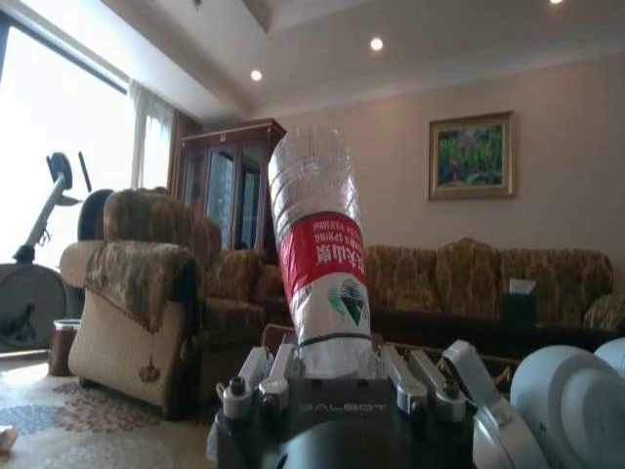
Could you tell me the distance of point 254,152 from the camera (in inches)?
154.25

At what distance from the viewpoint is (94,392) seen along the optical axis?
1807 millimetres

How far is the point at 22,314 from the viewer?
241.9cm

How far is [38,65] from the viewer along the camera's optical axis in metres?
3.279

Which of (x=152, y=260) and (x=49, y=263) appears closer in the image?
(x=152, y=260)

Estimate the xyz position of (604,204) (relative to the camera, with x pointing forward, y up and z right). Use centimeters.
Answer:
(259.7, 20.9, 236.9)

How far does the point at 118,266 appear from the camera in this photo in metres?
1.613

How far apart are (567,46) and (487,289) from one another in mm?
1836

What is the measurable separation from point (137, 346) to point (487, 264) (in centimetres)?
267.3

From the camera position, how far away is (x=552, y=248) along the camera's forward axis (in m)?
2.738

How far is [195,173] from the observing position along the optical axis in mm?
4472

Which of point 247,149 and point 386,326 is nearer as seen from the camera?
point 386,326

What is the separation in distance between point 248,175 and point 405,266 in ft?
6.934

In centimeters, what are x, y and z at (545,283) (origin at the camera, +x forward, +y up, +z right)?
(244.2, -26.1, 176.9)

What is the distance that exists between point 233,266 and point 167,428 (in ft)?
3.450

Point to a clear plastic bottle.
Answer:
(320, 264)

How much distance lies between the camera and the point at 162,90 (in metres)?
3.968

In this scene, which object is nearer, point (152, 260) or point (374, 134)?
point (152, 260)
